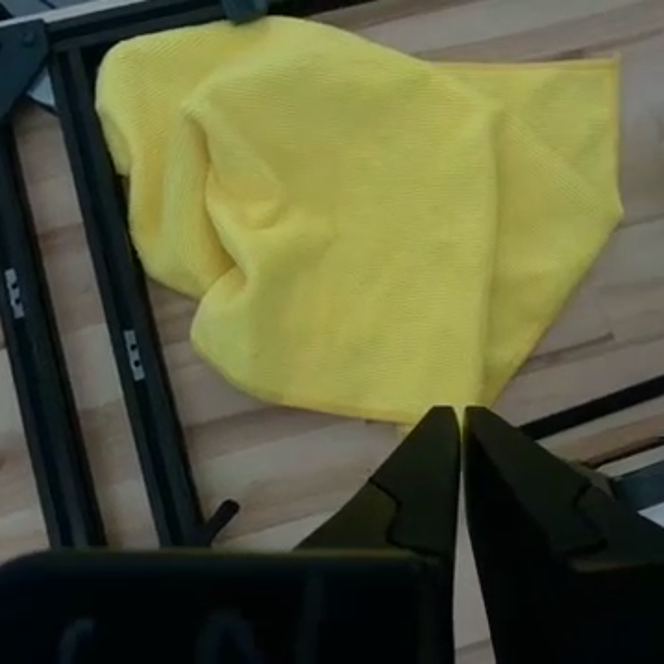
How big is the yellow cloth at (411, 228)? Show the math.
Real size ≈ 26.8 cm
Opposite edges: (130, 193), (596, 252)
Apparent size = √((596 − 130)² + (252 − 193)²) = 470 px
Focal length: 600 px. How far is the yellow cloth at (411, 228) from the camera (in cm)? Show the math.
Distance = focal length × real size / apparent size = 600 × 26.8 / 470 = 34.2 cm
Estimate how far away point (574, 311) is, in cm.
36.0
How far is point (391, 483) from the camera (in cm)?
7.5
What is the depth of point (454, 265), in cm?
34.5
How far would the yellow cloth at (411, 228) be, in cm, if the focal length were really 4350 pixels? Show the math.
Distance = focal length × real size / apparent size = 4350 × 26.8 / 470 = 248.0 cm
